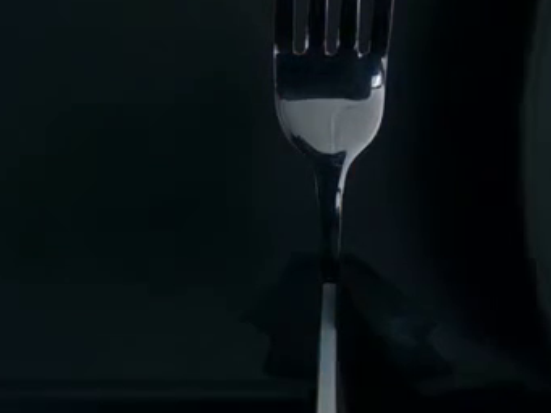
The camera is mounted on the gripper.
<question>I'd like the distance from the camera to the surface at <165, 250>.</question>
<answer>5.6 in.</answer>
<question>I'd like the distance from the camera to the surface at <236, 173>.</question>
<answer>5.7 in.</answer>
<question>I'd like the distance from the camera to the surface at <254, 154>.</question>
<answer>5.7 in.</answer>
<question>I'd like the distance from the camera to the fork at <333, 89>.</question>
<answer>4.1 in.</answer>
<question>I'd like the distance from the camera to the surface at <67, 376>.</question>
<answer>5.6 in.</answer>
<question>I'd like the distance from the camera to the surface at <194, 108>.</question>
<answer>5.4 in.</answer>
